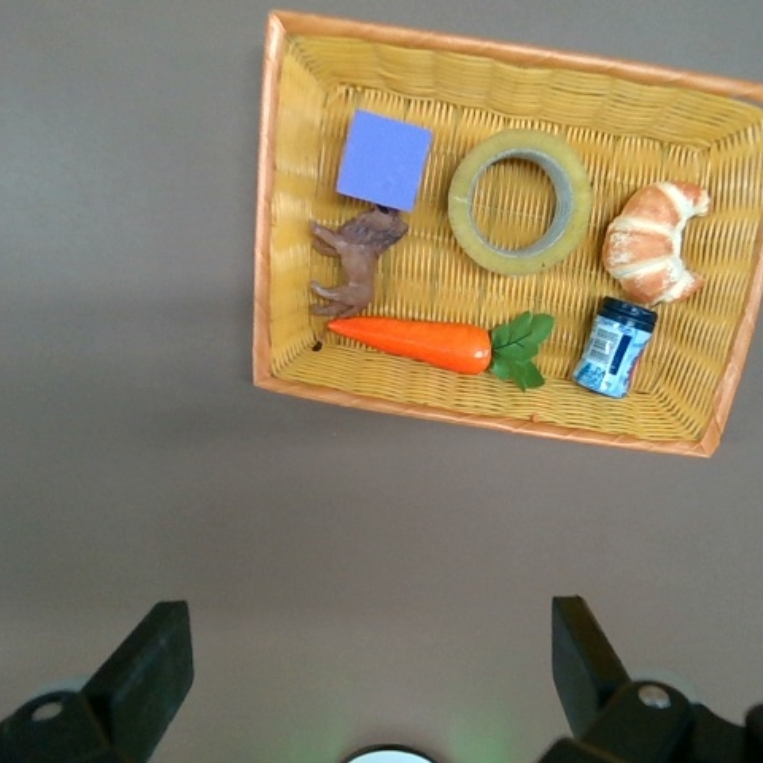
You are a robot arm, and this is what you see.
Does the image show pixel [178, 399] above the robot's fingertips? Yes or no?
yes
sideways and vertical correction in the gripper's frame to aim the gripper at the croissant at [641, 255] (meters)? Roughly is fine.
right: 0.19 meters / up: 0.12 meters
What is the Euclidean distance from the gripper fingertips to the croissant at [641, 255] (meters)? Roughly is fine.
~0.41 meters
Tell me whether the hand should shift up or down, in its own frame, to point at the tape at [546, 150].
up
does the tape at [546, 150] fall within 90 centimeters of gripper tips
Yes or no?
yes
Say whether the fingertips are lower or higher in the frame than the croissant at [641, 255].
lower
